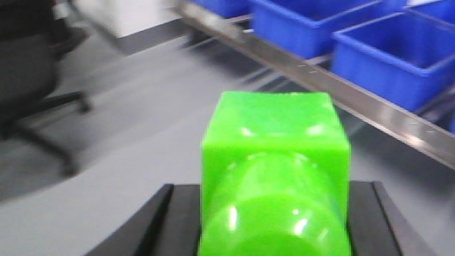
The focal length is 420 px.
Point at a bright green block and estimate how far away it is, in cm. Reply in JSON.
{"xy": [273, 248], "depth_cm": 8.3}
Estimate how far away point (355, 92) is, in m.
1.253
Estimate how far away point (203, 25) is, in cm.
180.8
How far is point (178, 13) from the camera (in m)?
1.926
